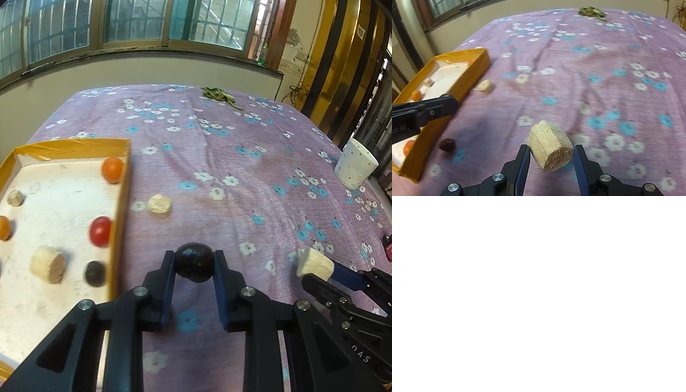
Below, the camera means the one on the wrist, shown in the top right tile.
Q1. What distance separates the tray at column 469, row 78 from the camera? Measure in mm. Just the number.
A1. 263

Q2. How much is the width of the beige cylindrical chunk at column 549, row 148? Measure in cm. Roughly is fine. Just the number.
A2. 3

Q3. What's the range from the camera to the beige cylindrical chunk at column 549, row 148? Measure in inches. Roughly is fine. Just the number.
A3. 4

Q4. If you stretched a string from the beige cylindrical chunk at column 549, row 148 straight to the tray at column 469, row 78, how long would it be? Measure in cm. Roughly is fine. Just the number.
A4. 24

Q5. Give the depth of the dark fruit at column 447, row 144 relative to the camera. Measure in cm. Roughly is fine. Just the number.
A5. 18

